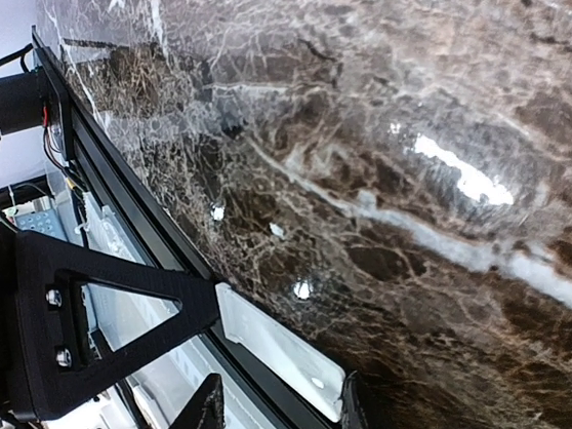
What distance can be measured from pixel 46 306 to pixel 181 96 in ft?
0.28

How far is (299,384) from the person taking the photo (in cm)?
11.2

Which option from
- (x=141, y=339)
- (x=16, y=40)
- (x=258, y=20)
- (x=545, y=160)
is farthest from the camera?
(x=16, y=40)

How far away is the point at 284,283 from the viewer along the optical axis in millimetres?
102

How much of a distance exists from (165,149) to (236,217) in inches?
1.91

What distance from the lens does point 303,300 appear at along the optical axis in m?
0.10

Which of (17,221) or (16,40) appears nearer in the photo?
(16,40)

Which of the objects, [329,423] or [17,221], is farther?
[17,221]

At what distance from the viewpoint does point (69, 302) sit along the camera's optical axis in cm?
10.8

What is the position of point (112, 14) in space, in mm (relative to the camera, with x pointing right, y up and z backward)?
(-86, 99, -140)

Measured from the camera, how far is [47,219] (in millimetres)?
527

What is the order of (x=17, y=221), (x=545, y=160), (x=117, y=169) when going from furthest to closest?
(x=17, y=221), (x=117, y=169), (x=545, y=160)

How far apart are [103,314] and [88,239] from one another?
18.9 centimetres

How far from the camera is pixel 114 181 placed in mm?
202

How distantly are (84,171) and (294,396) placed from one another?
0.824 feet

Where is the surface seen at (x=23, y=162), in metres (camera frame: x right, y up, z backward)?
(-0.470, 0.091, -0.502)

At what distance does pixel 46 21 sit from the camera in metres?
0.28

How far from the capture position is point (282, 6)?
70mm

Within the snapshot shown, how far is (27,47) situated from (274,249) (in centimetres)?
40.2

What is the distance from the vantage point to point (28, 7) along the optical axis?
0.36 metres

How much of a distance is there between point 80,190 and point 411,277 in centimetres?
31.8

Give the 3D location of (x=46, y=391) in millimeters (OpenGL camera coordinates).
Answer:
(-75, -56, -83)

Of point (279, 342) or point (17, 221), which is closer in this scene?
point (279, 342)
